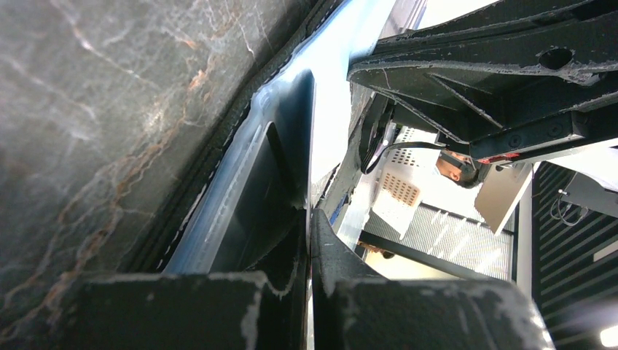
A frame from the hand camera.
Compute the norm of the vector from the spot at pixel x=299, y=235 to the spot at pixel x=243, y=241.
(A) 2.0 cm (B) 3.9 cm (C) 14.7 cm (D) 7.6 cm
A
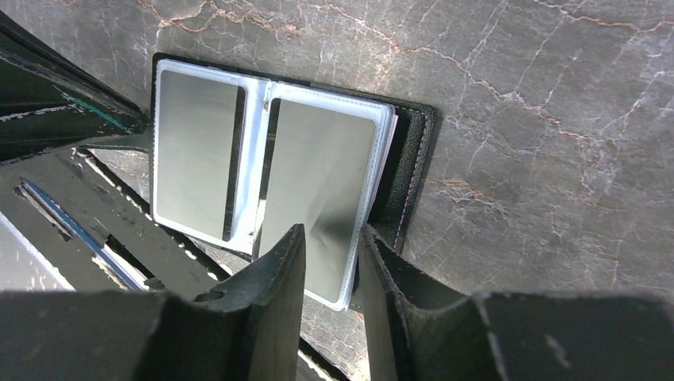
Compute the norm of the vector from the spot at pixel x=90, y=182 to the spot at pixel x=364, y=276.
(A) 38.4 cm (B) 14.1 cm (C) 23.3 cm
C
